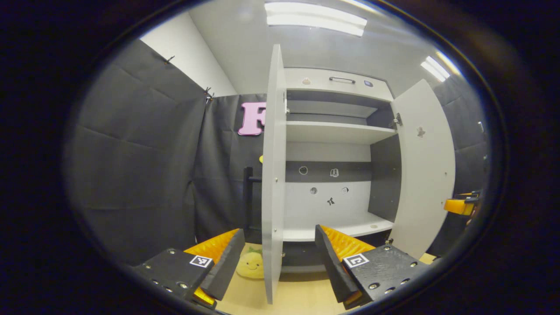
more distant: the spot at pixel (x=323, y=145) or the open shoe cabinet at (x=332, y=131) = spot at pixel (x=323, y=145)
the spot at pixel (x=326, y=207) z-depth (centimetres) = 63
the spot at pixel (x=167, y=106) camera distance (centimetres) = 62
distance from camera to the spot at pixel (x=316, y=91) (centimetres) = 45
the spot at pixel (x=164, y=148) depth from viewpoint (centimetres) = 63
